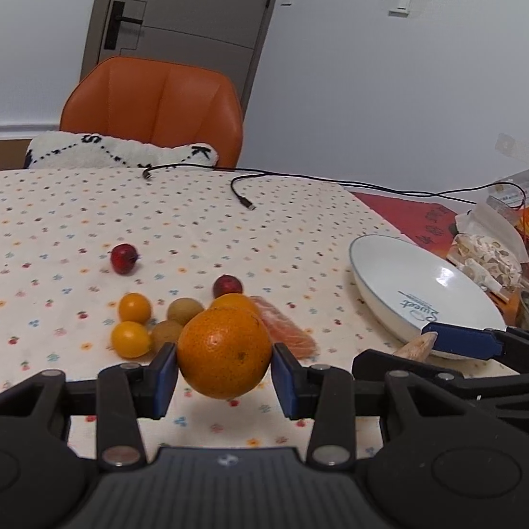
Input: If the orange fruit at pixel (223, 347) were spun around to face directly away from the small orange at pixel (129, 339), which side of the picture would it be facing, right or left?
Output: Right.
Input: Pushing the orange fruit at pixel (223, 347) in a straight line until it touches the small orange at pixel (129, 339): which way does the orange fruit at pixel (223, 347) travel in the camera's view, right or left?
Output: Left.
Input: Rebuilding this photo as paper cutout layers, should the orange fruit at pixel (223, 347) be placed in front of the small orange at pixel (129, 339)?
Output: Yes.
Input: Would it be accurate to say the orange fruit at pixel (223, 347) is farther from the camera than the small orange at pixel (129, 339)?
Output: No.
